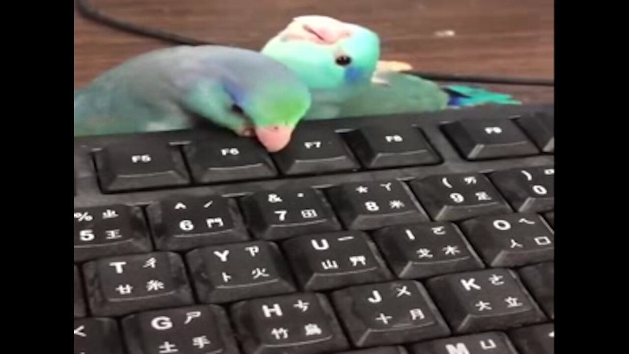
> Please report the distance between the lens and the green parrot located at (359, 74). Use centimeters.
35.2
> Please report the distance between the lens and the j key located at (389, 314). Use centimeters.
26.8
> Along its longest axis, how long is the j key located at (389, 314) in centimeters?
1.9
> The keyboard key located at (484, 302) — real length in centimeters?
2.0
